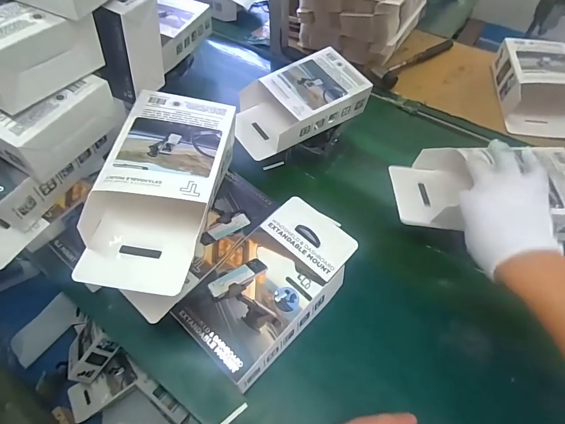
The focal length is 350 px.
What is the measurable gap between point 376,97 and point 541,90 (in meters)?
0.35

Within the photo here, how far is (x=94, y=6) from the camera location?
1.261 ft

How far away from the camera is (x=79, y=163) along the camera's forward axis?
1.588 ft

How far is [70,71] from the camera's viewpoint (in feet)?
1.31

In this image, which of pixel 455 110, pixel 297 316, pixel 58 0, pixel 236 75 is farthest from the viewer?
pixel 236 75

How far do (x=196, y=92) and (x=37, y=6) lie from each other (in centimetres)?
50.8

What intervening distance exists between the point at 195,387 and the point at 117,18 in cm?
48.6

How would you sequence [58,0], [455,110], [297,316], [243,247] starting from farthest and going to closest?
[455,110] > [243,247] > [297,316] > [58,0]

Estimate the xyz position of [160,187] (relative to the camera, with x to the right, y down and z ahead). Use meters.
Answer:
(-0.136, -0.027, 0.381)

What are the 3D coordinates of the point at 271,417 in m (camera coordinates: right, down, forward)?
(-0.015, 0.274, 0.463)

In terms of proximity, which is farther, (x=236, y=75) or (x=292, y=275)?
(x=236, y=75)

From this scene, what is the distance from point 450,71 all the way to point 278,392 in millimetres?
858

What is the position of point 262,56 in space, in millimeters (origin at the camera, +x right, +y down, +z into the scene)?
(-59, -445, 992)

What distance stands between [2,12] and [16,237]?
265 millimetres

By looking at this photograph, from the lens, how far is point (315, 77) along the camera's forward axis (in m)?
0.66

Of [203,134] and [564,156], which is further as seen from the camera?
[564,156]

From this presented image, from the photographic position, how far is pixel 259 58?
98.7 centimetres

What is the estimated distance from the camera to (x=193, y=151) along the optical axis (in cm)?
41.8

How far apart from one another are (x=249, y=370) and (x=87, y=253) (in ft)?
0.79

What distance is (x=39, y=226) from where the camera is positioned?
18.34 inches

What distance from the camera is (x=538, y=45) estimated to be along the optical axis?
32.55 inches

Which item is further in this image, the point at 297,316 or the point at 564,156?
the point at 564,156

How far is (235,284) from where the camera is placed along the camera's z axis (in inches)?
18.83
